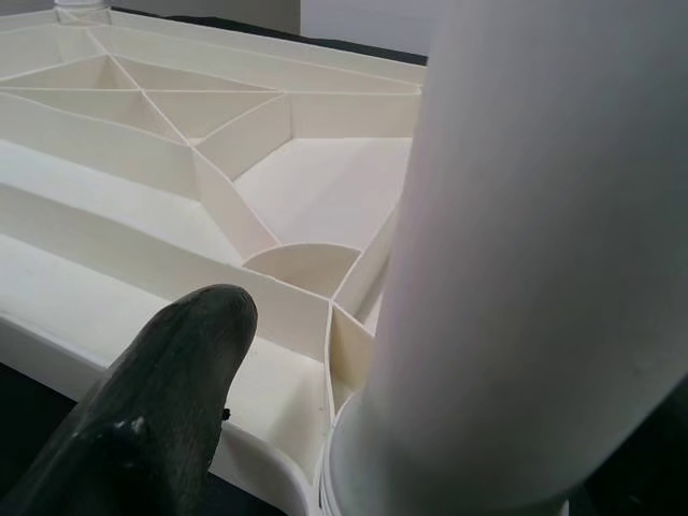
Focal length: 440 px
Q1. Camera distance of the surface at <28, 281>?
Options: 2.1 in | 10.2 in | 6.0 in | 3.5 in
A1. 6.0 in

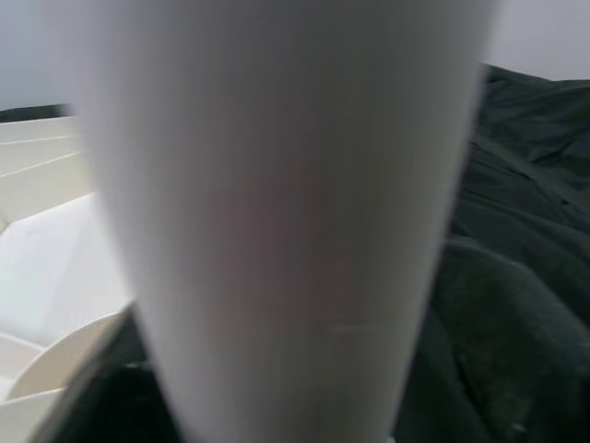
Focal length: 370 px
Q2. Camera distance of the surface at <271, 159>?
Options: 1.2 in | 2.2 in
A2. 2.2 in

